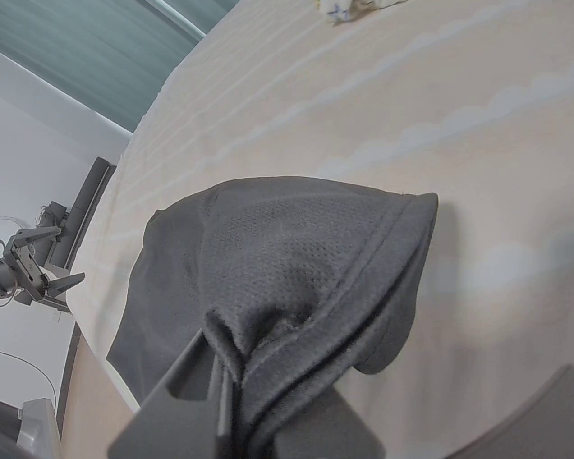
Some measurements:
what's the real distance the spot at pixel (x=41, y=307) to the spot at pixel (x=443, y=148) -> 2929 mm
Tell me the distance from the viewpoint to the spot at pixel (x=41, y=307). -> 1491 mm
I'd like to know the distance between the spot at pixel (x=94, y=62) and the spot at pixel (x=264, y=66). -> 2222 mm
What is the Euclidean distance between the spot at pixel (x=268, y=10) and the spot at pixel (x=25, y=154)? -> 2638 mm
Given 100 mm, is the spot at pixel (x=264, y=66) nearer the camera than that? Write 1 for yes and 0 for no. -> 0
What's the camera depth reading for the spot at pixel (x=443, y=148)? -> 111 mm
what is distance of the spot at pixel (x=94, y=62) to the camera -> 1241 mm
